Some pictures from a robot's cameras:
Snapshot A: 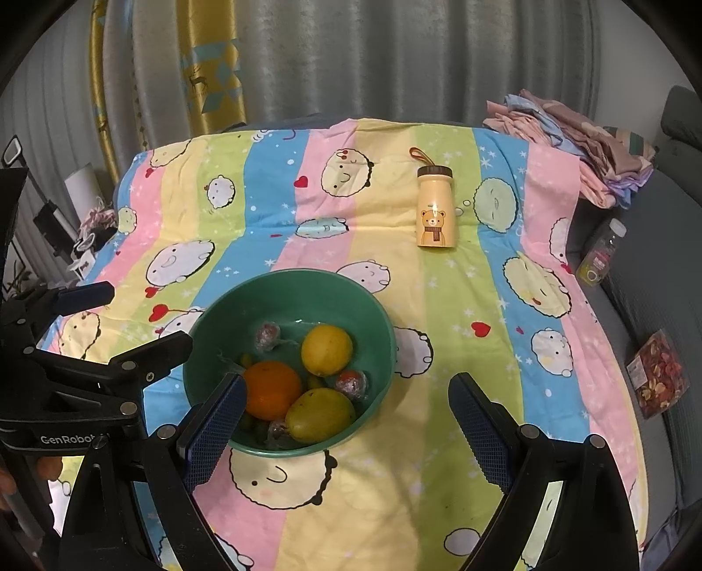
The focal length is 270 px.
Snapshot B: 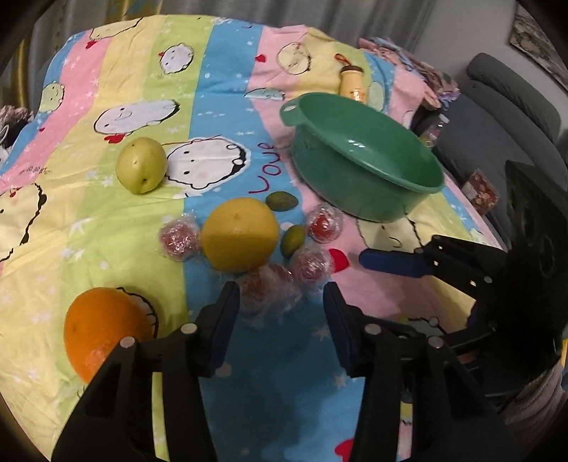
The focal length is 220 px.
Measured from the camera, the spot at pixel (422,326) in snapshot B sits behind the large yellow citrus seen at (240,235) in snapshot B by 2.5 centimetres.
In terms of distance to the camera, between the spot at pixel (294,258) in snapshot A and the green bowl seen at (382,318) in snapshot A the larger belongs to the spot at pixel (294,258) in snapshot A.
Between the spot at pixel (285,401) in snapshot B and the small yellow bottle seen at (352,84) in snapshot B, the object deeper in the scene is the small yellow bottle seen at (352,84) in snapshot B.
